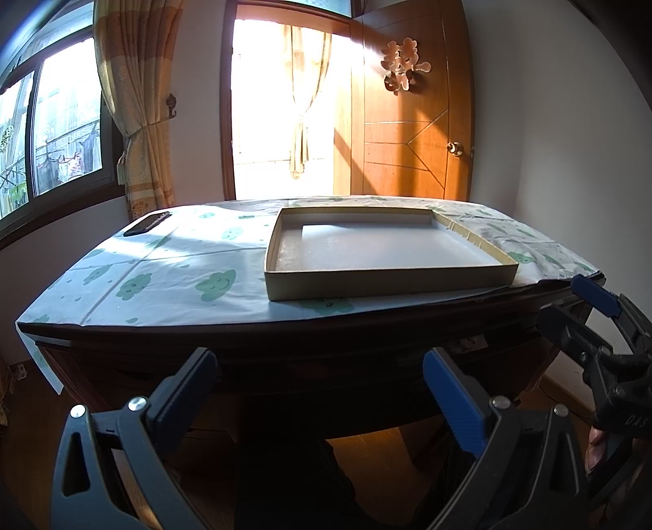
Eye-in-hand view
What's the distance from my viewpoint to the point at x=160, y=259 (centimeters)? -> About 29.6 centimetres
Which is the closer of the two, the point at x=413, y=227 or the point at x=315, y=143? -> The point at x=413, y=227
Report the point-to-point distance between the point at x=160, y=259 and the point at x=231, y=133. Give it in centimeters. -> About 92.9 centimetres
